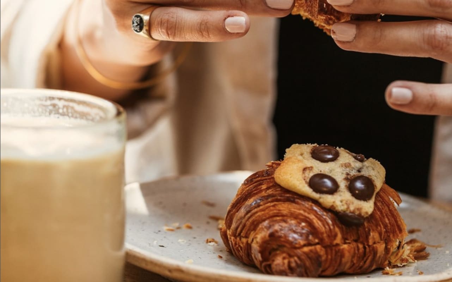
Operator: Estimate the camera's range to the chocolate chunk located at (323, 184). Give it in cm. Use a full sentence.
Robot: The estimated depth of the chocolate chunk located at (323, 184) from the camera is 40.1 cm.
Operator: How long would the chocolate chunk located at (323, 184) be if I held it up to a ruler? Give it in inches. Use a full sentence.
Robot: Lengthwise, the chocolate chunk located at (323, 184) comes in at around 0.6 in.
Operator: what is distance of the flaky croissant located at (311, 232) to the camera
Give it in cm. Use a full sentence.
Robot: Relative to the camera, the flaky croissant located at (311, 232) sits at a depth of 39.2 cm.
